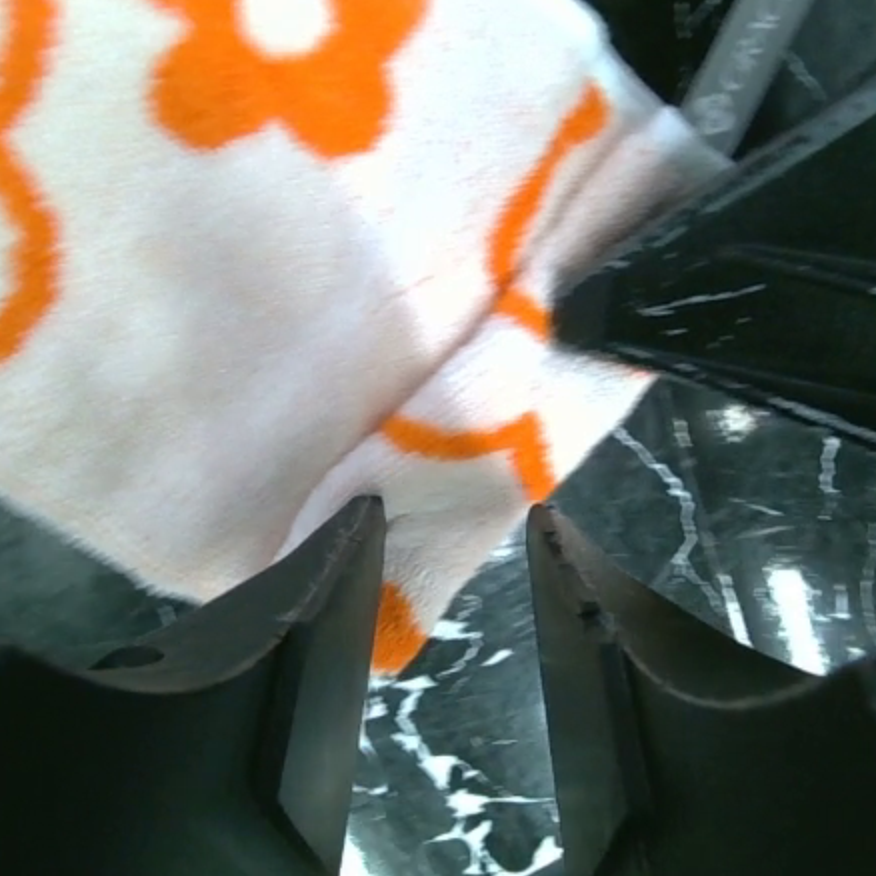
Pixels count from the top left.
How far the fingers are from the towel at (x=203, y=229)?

Around 2.7 in to the towel at (x=203, y=229).

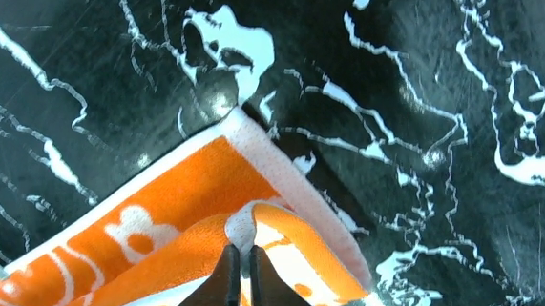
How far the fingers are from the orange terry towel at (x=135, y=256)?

Around 4.4 in to the orange terry towel at (x=135, y=256).

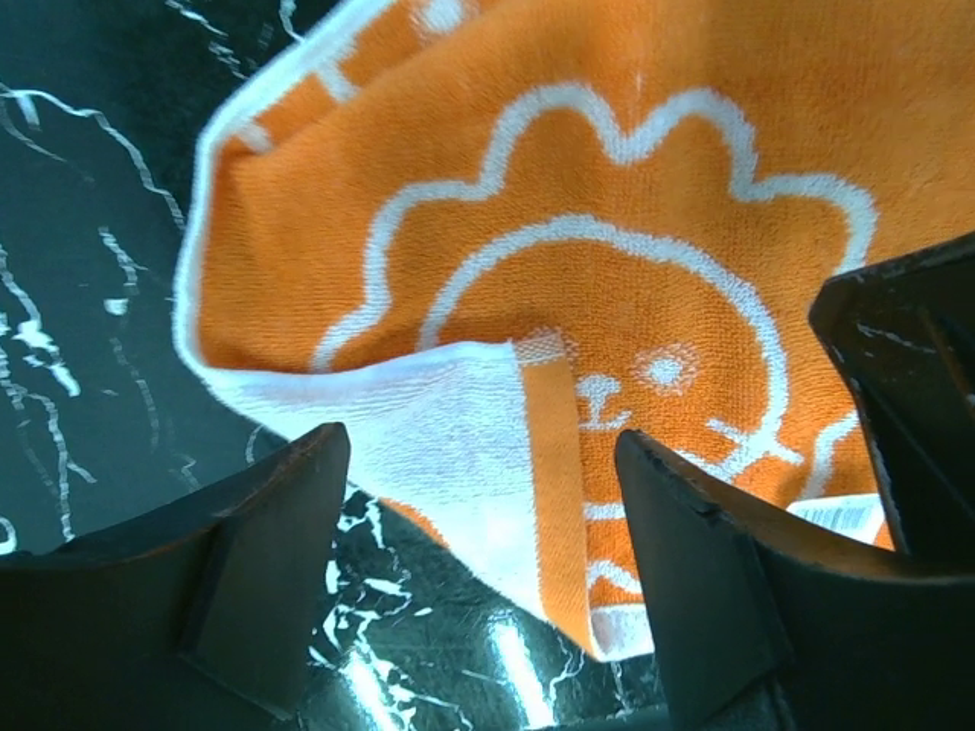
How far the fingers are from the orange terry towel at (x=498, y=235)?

Around 2.2 in to the orange terry towel at (x=498, y=235).

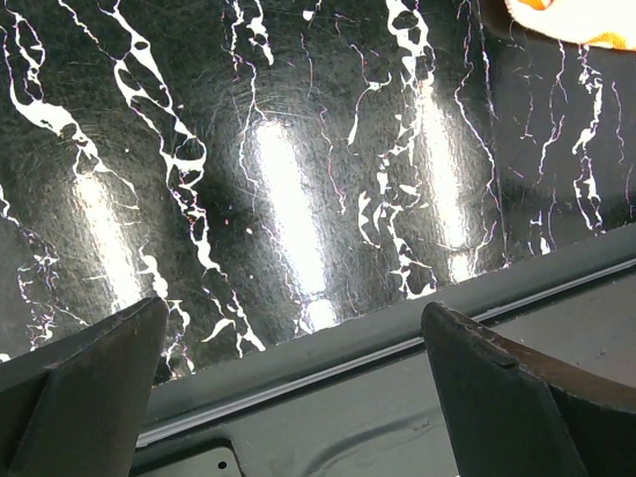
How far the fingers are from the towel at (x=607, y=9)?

Around 12.2 in to the towel at (x=607, y=9).

